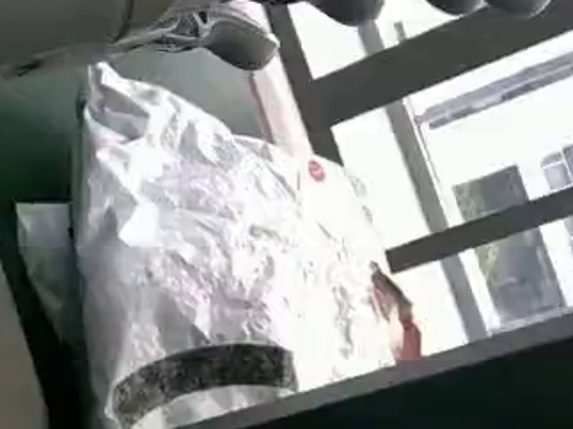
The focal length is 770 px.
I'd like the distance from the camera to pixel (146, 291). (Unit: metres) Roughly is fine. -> About 0.37 metres
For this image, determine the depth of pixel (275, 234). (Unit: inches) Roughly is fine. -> About 18 inches
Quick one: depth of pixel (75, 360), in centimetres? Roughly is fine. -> About 38 centimetres
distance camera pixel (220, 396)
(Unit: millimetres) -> About 372 millimetres
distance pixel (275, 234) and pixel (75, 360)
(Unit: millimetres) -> About 133 millimetres
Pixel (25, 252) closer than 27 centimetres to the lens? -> No
